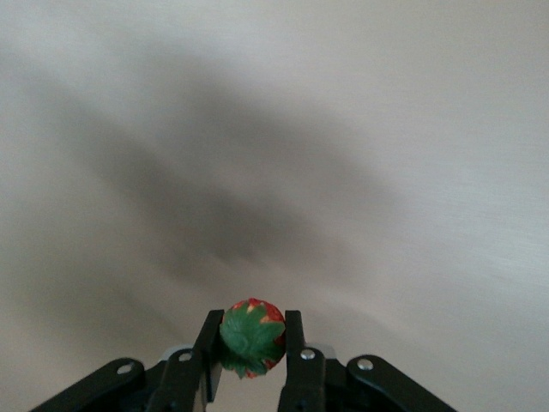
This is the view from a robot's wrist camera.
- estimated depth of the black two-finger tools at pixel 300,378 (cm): 10
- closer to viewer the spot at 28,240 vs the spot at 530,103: spot at 530,103
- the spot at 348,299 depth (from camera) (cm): 23
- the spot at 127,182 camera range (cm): 26
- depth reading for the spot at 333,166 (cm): 22
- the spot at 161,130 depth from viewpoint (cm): 25
